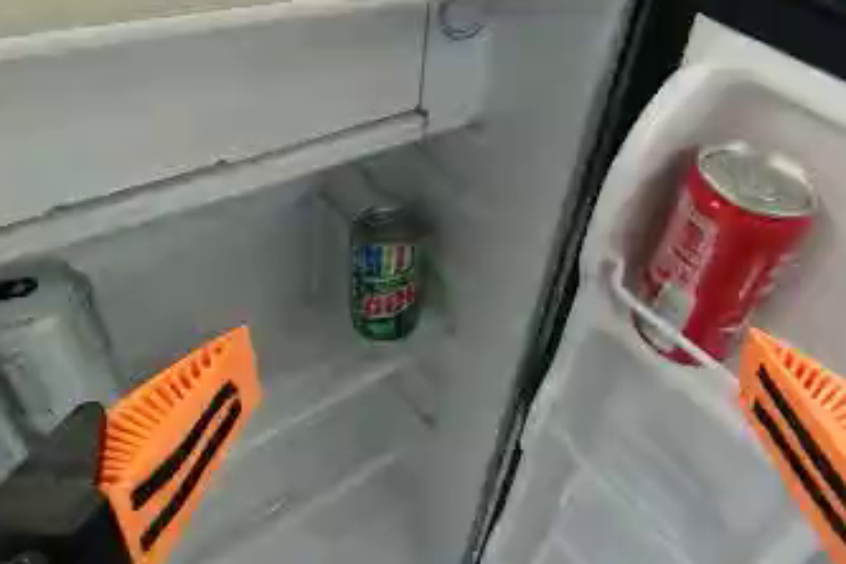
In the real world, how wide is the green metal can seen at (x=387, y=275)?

64 millimetres

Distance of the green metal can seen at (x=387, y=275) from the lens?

508 millimetres

